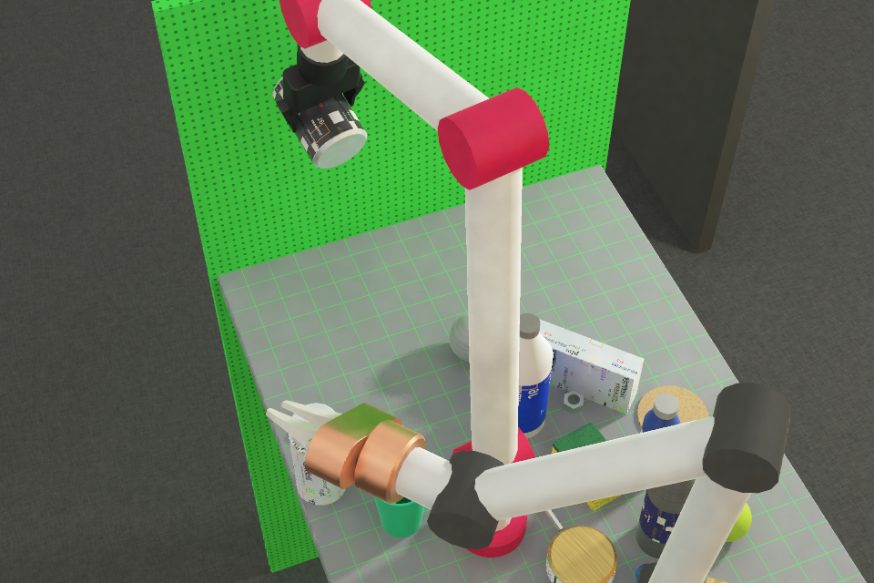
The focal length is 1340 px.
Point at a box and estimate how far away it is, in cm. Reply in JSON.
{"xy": [593, 368], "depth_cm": 175.6}
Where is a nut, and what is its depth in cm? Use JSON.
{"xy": [575, 397], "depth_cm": 180.7}
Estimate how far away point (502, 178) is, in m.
1.198
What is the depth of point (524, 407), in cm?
171.4
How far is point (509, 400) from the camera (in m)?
1.448
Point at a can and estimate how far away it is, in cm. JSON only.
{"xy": [581, 557], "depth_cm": 163.1}
